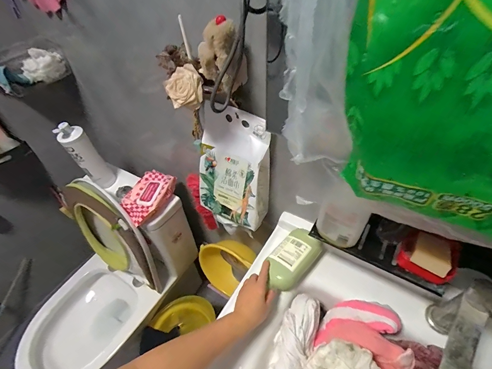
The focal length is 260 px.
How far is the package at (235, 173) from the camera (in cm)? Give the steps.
Endpoints: (235, 107), (231, 231)
Physical span ≈ 32.5 cm
Apparent span = sqrt((235 - 231)^2 + (231 - 107)^2) = 124 px
Depth = focal length * physical span / apparent span = 260 * 32.5 / 124 = 68.1 cm
